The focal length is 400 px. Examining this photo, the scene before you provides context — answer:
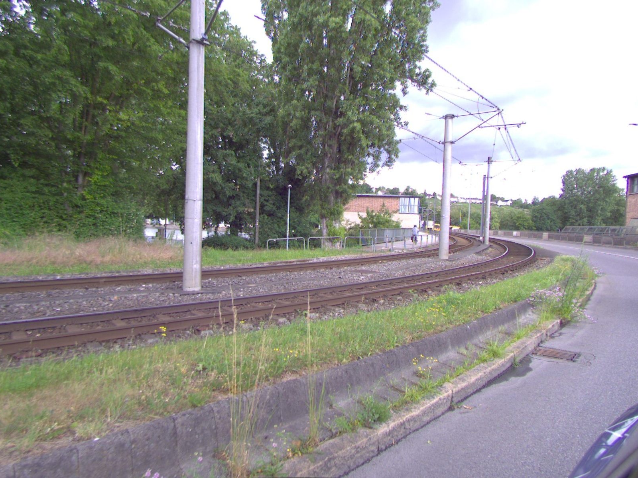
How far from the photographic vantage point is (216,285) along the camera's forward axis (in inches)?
380

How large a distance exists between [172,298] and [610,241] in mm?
45597

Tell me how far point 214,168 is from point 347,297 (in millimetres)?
17064

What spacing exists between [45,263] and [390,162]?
68.1 feet

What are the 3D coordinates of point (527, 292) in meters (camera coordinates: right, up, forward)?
(4.18, -1.03, 8.20)

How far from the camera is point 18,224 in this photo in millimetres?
14056

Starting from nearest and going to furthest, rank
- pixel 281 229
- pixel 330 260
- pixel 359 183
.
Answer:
pixel 330 260, pixel 359 183, pixel 281 229

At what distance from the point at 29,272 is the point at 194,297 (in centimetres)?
553

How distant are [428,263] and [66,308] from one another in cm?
1301

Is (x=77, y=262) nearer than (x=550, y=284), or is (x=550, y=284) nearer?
(x=550, y=284)

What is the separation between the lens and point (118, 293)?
7.68 metres

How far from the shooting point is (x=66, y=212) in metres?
15.1

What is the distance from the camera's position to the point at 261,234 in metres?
26.4

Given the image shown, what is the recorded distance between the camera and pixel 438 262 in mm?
16655

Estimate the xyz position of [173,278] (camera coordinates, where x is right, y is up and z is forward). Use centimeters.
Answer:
(-370, -97, 993)

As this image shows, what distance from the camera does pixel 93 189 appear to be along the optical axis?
15392 millimetres

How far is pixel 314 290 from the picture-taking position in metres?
9.40

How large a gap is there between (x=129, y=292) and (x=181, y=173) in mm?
19568

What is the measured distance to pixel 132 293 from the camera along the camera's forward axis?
7.87m

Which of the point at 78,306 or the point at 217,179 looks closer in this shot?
the point at 78,306

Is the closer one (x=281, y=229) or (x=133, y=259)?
(x=133, y=259)

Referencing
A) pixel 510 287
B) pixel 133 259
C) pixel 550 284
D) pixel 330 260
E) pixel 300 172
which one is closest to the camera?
pixel 510 287

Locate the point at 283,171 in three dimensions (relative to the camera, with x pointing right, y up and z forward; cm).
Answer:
(-246, 450, 2735)
